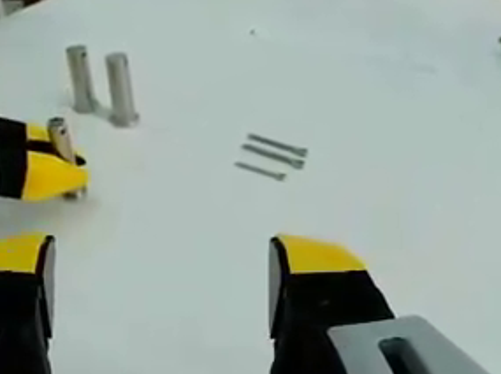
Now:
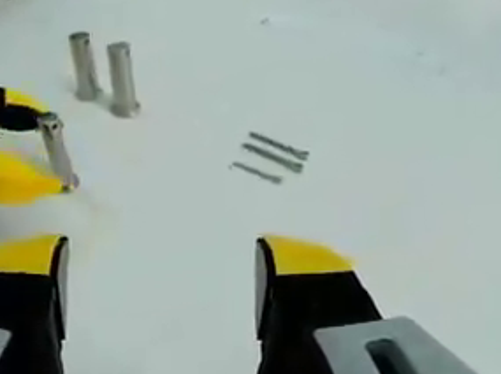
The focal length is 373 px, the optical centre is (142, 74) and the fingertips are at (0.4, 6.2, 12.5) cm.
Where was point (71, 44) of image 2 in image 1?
[67, 58]
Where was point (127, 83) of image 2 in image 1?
[126, 94]
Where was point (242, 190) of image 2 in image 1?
[245, 188]
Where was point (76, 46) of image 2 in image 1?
[73, 59]
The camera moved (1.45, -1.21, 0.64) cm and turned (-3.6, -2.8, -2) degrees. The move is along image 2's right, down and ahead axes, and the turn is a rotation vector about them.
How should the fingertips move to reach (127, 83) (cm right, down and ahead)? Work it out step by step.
Same point in image 1: (126, 94)
Lens distortion: small
Without the rotation = (126, 94) rotated by (3.6, 2.8, 2) degrees = (144, 70)
Disparity in x = 144 - 127 = 17 px
Pixels from centre = 144 - 142 = 2 px
Depth = (focal length * move right - pixels from centre * move ahead) / disparity = (373 * 1.45 - 2 * 0.64) / 17 = (540.85 - 1.28) / 17 = 539.57 / 17 = 31.7 cm
Right of the camera = (x - centre x) * depth / focal length = (127 - 142) * 31.7 / 373 = -1.3 cm
Down from the camera = (y - centre y) * depth / focal length = (83 - 74) * 31.7 / 373 = 0.8 cm
Offset = (right, down, depth) - fingertips = (-1.3, 0.8, 31.7) - (0.4, 6.2, 12.5) = (-1.7, -5.4, 19.2) cm
Would the fingertips close on that exact spot? no
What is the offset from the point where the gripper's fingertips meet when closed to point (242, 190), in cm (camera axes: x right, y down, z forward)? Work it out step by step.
Same point in image 1: (245, 188)
Lens distortion: small
Without the rotation = (245, 188) rotated by (3.6, 2.8, 2) degrees = (259, 168)
Disparity in y = 168 - 190 = -22 px
Pixels from centre = 168 - 74 = 94 px
Depth = (focal length * move down - pixels from centre * move ahead) / disparity = (373 * (-1.21) - 94 * 0.64) / (-22) = (-451.33 - 60.16) / (-22) = -511.49 / (-22) = 23.2 cm
Right of the camera ≈ 6.6 cm
Down from the camera ≈ 7.6 cm
Offset = (right, down, depth) - fingertips = (6.6, 7.6, 23.2) - (0.4, 6.2, 12.5) = (6.2, 1.4, 10.7) cm
Would the fingertips close on that exact spot? no
